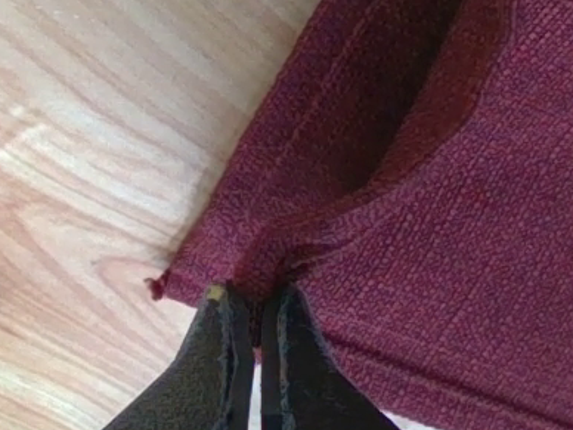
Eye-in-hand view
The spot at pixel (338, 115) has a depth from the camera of 6 inches.
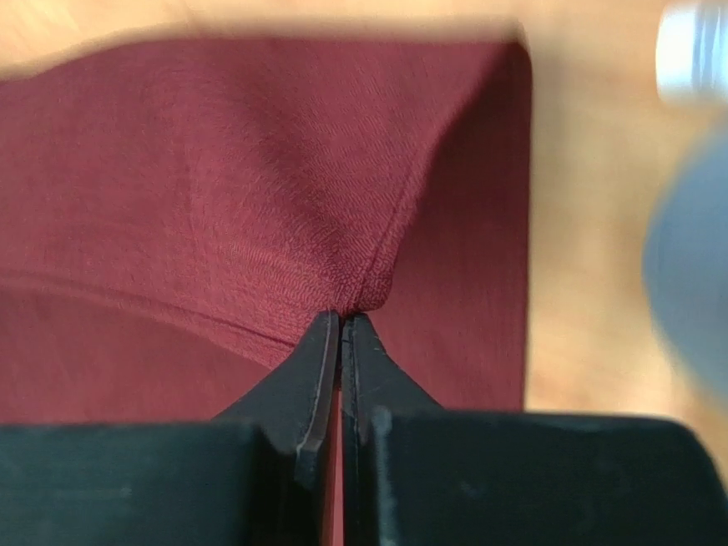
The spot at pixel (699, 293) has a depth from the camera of 9 inches.
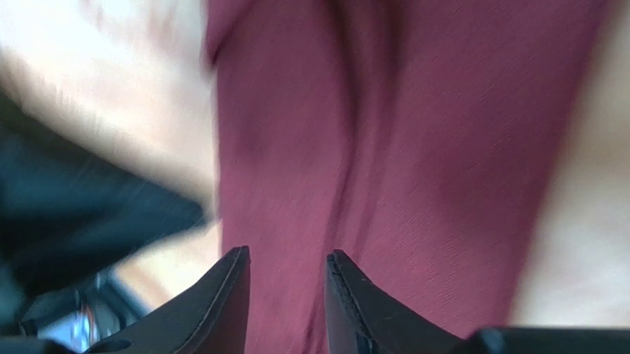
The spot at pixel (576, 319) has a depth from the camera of 7 inches.
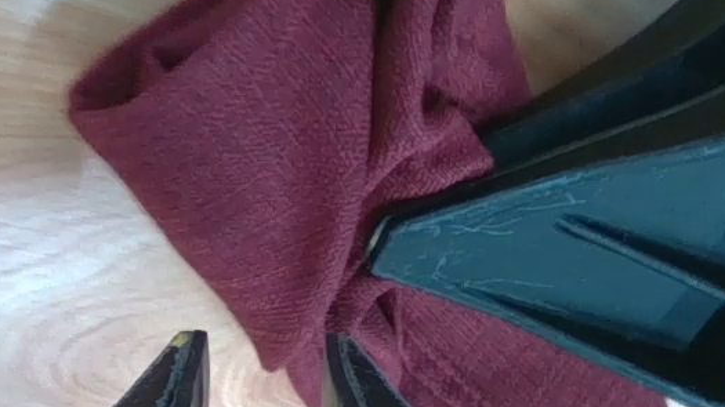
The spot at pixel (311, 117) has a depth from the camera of 6 inches.
